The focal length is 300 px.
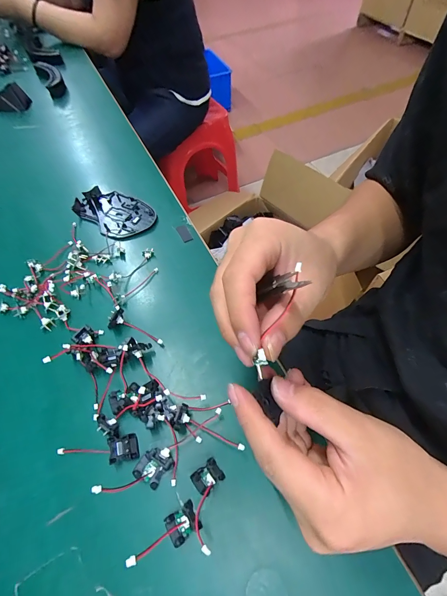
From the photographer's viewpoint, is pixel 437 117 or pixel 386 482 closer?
pixel 386 482

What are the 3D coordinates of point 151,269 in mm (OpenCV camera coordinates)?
(-88, -35, 361)

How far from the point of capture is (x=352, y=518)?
0.139 meters

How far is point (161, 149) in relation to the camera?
982 millimetres

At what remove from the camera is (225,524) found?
0.756ft

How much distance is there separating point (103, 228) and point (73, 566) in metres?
0.345

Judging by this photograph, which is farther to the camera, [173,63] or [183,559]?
[173,63]

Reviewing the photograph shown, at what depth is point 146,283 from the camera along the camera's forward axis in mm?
353

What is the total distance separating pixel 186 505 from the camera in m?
0.235

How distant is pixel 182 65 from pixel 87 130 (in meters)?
0.545

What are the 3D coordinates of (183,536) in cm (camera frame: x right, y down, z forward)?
(-3.0, 17.6, 21.8)

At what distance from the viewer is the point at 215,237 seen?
1074 mm

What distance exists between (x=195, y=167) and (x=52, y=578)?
1560 millimetres

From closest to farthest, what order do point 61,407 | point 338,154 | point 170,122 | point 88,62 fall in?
1. point 61,407
2. point 88,62
3. point 170,122
4. point 338,154

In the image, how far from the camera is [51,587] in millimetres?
211

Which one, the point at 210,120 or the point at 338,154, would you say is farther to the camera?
the point at 338,154

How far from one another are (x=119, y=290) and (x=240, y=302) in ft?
0.746

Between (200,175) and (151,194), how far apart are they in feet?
4.078

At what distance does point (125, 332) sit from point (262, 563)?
232mm

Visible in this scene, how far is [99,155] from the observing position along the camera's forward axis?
0.491 meters

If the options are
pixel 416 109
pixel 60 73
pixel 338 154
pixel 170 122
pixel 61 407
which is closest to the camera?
pixel 416 109

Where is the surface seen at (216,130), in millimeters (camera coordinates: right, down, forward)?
(-24, -623, 1099)

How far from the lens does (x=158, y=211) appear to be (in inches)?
16.29
